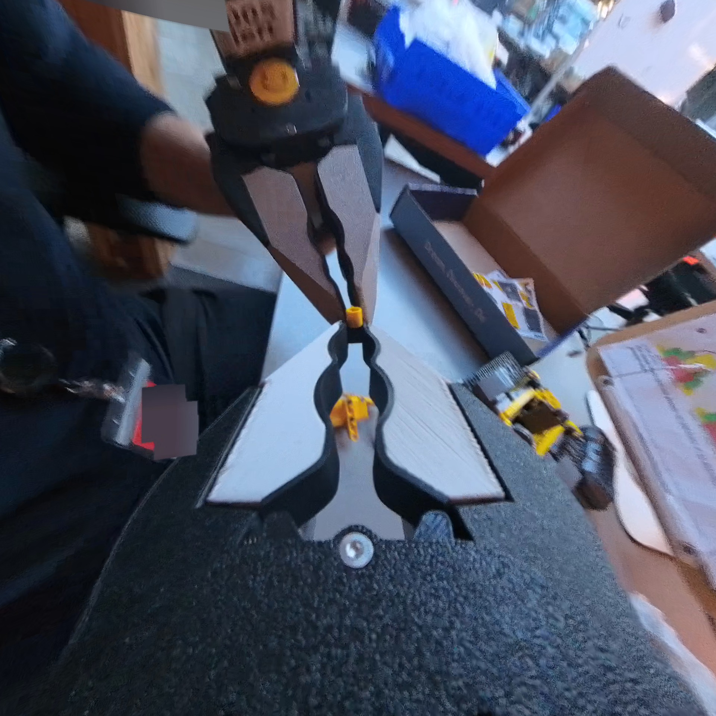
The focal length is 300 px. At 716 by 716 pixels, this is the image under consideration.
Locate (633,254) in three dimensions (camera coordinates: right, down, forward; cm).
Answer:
(45.0, -16.9, 49.2)

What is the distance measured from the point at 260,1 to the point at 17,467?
26.6 centimetres

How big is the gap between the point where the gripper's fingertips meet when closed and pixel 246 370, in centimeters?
26.1

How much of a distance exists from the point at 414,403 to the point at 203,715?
70 mm

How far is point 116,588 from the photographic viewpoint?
0.05 m

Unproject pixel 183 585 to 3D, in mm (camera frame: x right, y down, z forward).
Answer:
(-27, 36, 47)

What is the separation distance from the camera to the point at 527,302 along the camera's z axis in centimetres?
55.2

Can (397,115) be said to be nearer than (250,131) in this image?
No

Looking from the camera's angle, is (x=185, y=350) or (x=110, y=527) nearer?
(x=110, y=527)

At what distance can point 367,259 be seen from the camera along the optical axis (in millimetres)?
153

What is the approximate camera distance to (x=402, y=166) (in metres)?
0.64

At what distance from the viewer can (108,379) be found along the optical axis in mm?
226

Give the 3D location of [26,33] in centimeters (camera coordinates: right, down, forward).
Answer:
(-23.8, -23.3, 21.5)

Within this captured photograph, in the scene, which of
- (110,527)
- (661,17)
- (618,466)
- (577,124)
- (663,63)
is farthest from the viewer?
(663,63)

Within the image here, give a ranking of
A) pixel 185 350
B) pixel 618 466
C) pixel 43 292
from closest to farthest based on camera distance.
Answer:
1. pixel 43 292
2. pixel 185 350
3. pixel 618 466

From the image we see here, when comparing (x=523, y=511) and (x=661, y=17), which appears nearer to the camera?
(x=523, y=511)

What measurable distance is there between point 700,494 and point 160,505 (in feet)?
1.64

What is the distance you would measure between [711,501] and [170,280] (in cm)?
79.0

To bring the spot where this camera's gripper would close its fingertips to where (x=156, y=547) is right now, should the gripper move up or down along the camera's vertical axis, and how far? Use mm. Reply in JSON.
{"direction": "down", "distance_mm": 49}

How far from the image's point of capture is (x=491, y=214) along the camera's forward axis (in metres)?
0.59

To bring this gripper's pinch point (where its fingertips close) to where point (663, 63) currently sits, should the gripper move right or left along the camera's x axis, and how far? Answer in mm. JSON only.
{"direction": "right", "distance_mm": 2079}

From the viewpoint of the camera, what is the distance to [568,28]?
2848 millimetres

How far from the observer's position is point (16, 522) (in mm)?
168

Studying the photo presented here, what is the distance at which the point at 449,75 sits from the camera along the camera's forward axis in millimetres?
537

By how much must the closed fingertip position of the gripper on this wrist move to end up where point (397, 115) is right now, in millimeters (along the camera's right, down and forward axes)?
(78, -461, 436)

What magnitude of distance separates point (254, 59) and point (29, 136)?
9.93 inches

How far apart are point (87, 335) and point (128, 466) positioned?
105 millimetres
